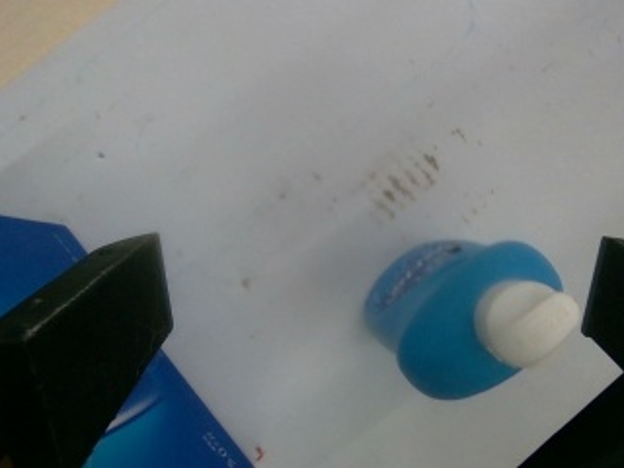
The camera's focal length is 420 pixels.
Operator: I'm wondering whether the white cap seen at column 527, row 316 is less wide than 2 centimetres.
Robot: No.
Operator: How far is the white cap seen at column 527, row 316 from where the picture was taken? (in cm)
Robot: Looks like 15.2 centimetres.
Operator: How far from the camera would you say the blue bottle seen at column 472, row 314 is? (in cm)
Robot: 17.2 centimetres.
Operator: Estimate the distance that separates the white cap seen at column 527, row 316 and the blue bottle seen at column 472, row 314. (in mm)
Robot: Roughly 24 millimetres in a straight line.
